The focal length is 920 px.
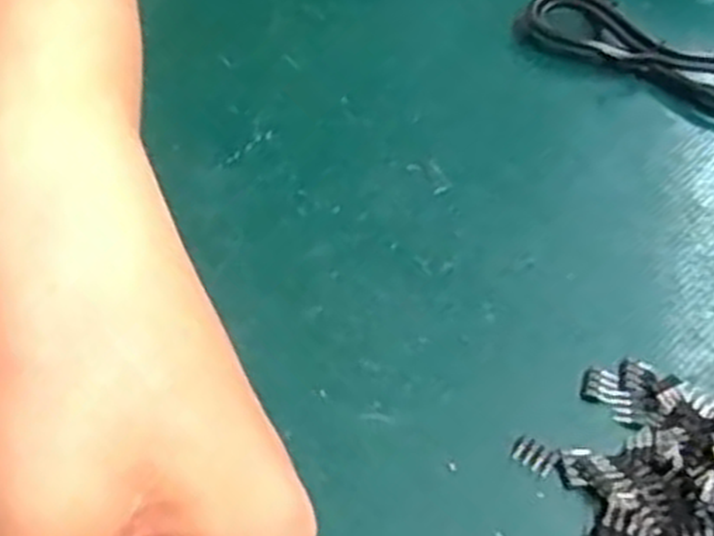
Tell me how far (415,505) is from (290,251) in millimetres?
82

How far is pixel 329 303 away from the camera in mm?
265

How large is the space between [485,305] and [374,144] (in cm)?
6.6

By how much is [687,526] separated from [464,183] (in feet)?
0.380

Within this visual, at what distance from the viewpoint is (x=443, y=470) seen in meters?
0.240

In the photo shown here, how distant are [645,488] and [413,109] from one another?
13.7 cm

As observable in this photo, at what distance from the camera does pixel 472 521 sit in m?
0.233

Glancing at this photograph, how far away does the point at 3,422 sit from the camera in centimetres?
14.2

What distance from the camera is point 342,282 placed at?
26.9 centimetres

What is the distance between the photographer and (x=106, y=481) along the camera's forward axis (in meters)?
0.148

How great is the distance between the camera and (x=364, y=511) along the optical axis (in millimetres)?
229

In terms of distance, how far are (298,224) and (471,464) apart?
86 mm

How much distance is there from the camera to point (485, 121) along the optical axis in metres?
0.316

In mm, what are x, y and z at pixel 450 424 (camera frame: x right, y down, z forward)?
(22, 40, 248)

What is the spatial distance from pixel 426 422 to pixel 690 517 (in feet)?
0.202

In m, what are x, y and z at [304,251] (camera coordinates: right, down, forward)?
(-0.017, -0.005, 0.274)

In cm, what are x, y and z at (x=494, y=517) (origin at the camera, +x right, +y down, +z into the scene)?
(3.1, 5.9, 23.5)

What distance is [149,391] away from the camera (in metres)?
0.155
